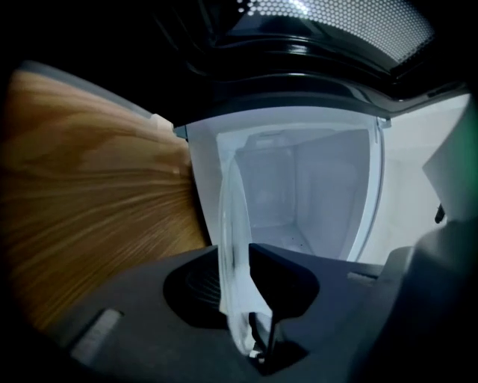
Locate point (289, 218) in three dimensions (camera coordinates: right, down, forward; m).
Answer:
(0.188, 0.110, 0.387)

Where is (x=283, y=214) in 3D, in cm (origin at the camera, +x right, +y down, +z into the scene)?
(16.0, 9.5, 38.6)

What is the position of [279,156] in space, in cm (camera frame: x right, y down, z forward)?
(12.6, -9.8, 33.2)

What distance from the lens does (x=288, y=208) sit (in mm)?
381

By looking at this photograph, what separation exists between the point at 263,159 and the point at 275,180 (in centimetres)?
7.8

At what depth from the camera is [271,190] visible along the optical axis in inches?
14.50

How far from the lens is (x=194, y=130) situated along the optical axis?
9.5cm

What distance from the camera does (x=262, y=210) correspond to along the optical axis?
0.386m

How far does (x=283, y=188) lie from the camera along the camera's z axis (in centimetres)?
36.4

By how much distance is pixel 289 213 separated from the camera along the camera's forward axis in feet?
1.261

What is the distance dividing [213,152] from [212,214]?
0.066 meters

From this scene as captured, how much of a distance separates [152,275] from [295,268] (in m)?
0.082

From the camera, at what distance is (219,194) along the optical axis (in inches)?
4.49

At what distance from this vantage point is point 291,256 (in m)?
0.066

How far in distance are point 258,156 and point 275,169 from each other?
0.219 ft

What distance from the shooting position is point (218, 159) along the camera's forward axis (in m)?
0.105

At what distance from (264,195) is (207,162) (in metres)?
0.297
